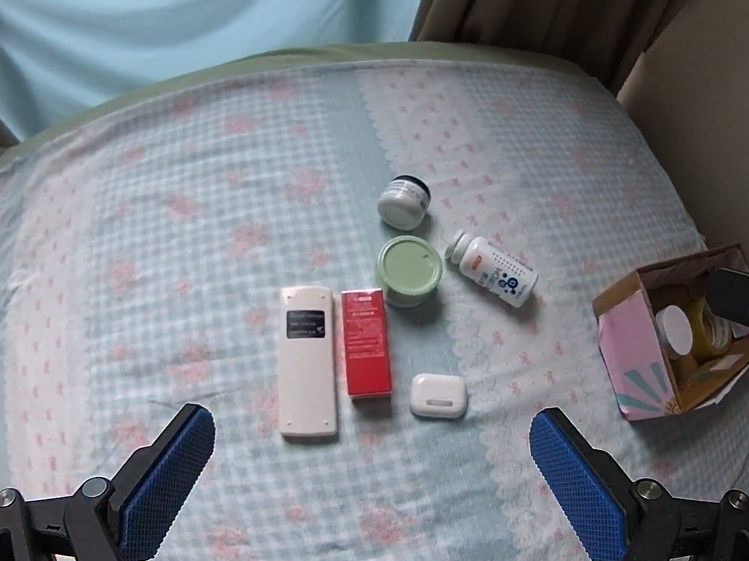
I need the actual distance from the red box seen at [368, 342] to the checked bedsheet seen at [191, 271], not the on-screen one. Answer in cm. roughly 22.5 centimetres
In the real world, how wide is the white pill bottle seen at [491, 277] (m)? roughly 0.047 metres
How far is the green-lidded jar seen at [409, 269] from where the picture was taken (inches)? roughly 15.3 inches
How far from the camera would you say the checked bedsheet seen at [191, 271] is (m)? roughly 0.402 metres
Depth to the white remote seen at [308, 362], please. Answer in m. roughly 0.366 metres
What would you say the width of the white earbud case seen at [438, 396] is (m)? roughly 0.059 metres
